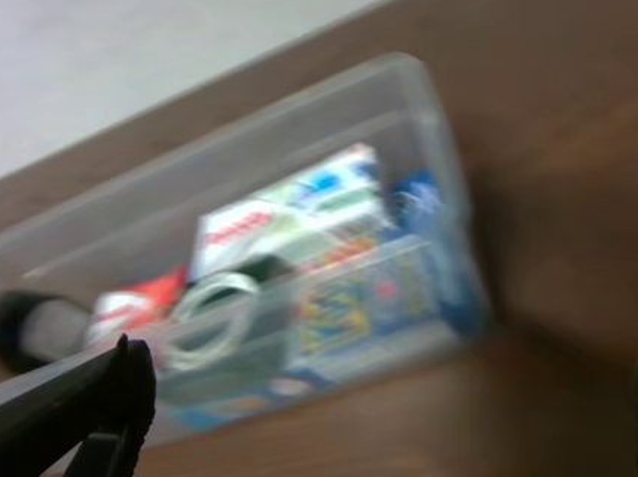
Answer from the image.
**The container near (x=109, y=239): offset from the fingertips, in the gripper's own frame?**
left by 0.193 m, down by 0.084 m, forward by 0.214 m

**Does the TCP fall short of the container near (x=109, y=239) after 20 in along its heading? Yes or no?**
no

